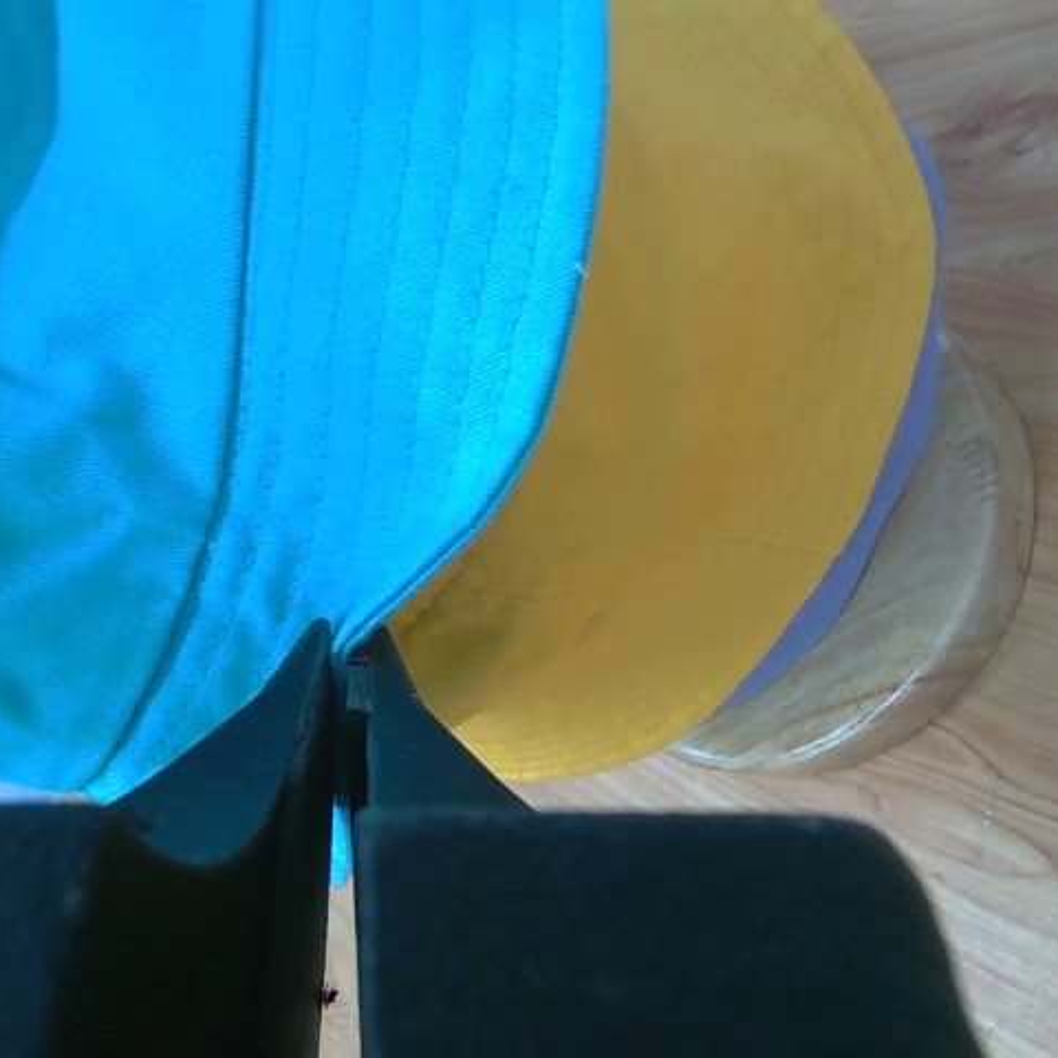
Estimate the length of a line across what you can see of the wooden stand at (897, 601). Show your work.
True size ≈ 11.2 cm
Edges: (785, 771), (1019, 419)
Apparent size = √((1019 - 785)² + (771 - 419)²) = 423 px
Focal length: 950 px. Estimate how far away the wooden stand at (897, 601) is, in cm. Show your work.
Distance from the camera = focal length × true size / apparent size = 950 × 11.2 / 423 = 25.2 cm
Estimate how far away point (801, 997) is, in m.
0.03
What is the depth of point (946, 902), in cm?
23.8
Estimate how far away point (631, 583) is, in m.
0.17
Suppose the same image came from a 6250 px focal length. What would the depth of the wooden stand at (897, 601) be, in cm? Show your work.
Distance from the camera = focal length × true size / apparent size = 6250 × 11.2 / 423 = 165.5 cm
